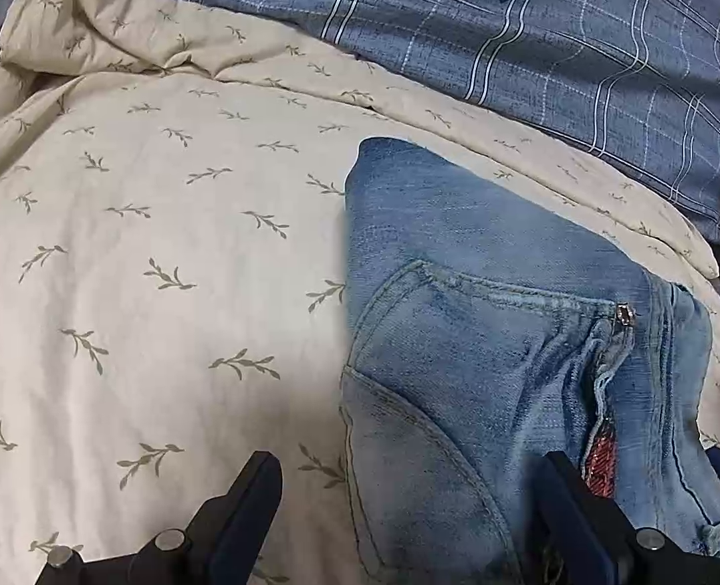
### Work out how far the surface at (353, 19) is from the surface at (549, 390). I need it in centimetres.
37.6cm or so.

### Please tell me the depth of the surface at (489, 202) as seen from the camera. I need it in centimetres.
Depth: 16.0cm.

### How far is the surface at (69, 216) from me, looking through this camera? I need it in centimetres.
Approximately 16.3cm.

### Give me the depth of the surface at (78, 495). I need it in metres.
That's 0.102m.

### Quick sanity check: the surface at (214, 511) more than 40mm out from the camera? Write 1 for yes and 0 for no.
1

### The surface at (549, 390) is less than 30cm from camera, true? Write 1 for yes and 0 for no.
1

